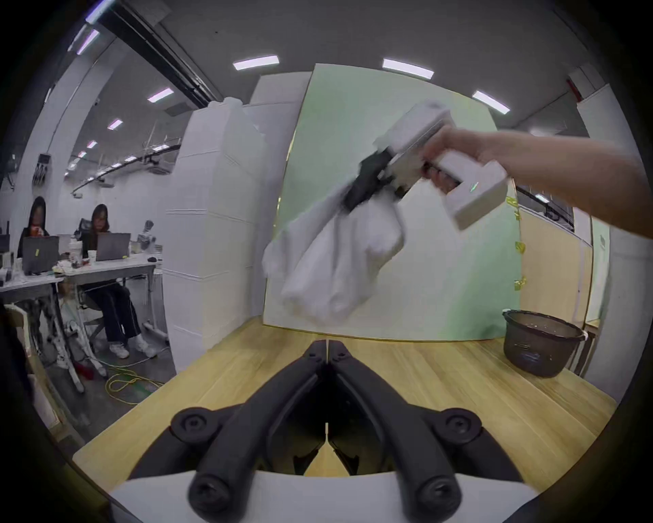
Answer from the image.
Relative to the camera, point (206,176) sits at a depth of 35.8 centimetres.
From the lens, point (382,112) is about 69.2 centimetres away.
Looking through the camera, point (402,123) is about 22.7 centimetres away.
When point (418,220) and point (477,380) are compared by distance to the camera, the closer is point (477,380).
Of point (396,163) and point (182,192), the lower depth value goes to point (396,163).
